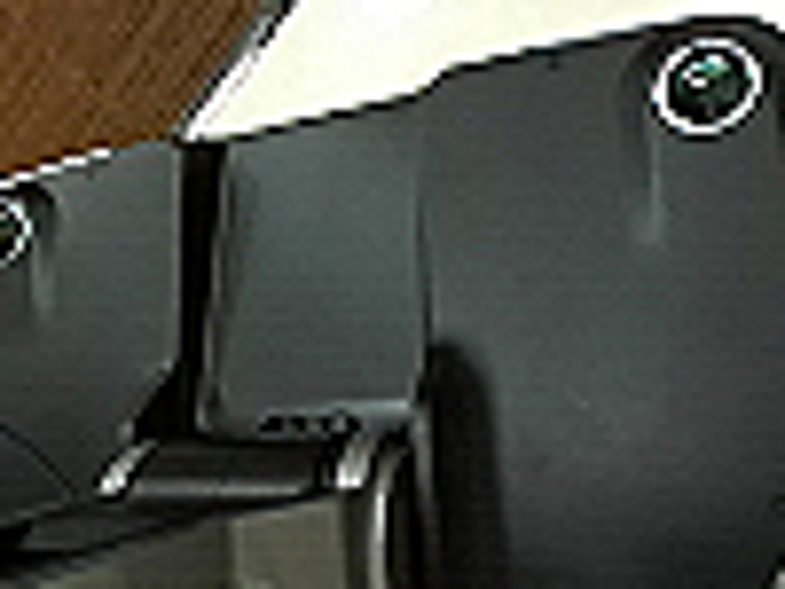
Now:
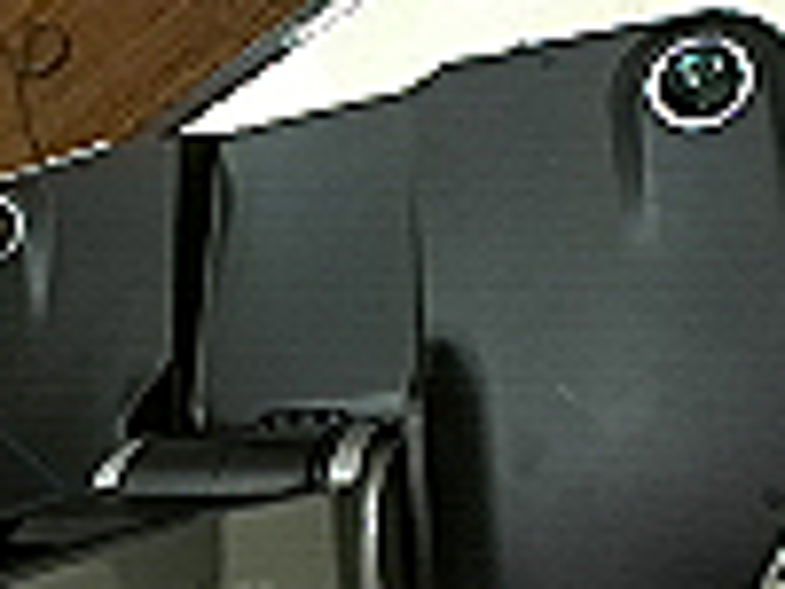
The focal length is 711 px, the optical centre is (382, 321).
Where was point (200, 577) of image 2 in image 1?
on the gripper
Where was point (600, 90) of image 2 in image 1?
moved
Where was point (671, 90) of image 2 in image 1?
moved
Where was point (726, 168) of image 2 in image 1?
moved
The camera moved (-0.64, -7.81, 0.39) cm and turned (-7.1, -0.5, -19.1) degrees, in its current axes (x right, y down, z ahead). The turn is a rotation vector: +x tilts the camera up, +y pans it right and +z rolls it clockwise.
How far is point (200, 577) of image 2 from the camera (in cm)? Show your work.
Match in image 1: it moves with the camera, so can't triangulate
Depth by eye ≈ 23.7 cm
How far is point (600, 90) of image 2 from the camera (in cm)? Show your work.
Match in image 1: it moved, so can't triangulate
Depth by eye ≈ 42.2 cm
